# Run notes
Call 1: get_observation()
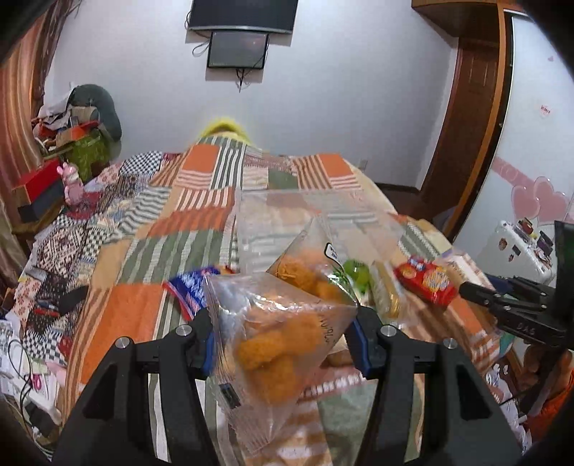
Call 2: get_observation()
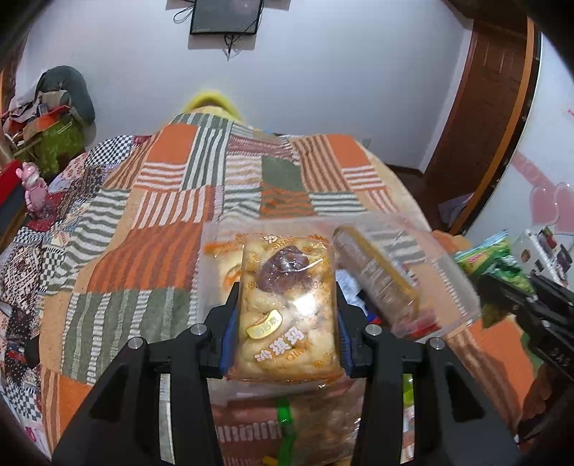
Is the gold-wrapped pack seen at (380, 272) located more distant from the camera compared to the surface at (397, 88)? No.
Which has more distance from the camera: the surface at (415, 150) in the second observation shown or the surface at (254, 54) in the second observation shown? The surface at (415, 150) in the second observation shown.
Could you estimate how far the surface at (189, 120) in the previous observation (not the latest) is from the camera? About 53.9 inches.
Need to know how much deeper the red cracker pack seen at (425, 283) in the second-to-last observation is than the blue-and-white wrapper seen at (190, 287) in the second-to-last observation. About 1.5 inches.
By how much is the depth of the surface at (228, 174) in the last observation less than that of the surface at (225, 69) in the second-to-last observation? 28.7 inches.
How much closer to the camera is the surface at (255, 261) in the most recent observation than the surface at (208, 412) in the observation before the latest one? 1.9 inches.
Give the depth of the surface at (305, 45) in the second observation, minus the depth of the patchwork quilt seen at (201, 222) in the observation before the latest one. 24.5 inches.
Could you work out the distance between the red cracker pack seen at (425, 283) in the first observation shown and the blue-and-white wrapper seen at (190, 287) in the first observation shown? About 12.8 inches.
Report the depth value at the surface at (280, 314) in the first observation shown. About 3.2 inches.
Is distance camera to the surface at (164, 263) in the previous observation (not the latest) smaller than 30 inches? Yes.
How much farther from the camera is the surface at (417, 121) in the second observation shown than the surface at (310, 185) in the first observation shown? 34.6 inches.
